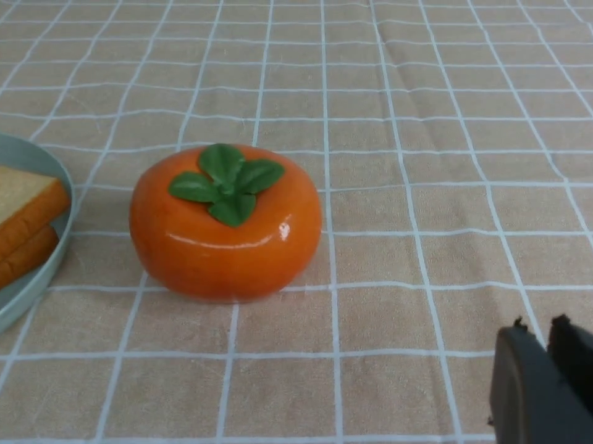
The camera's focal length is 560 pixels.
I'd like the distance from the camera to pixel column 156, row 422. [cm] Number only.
23.0
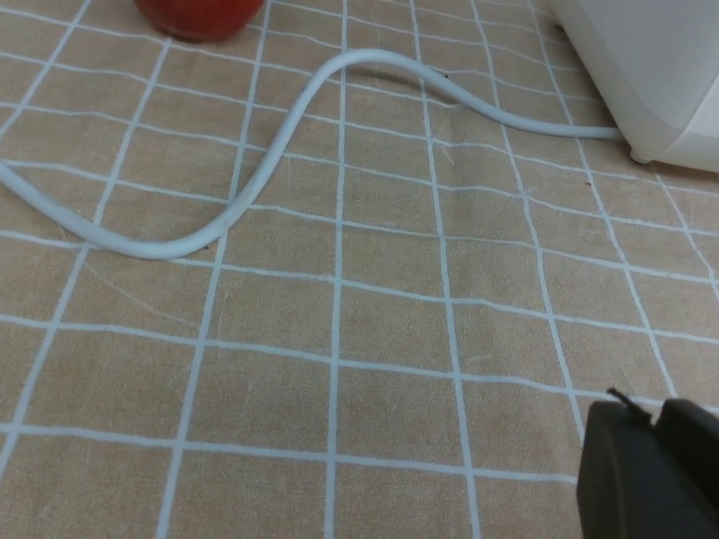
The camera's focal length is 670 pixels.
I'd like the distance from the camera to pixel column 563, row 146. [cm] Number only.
39.4
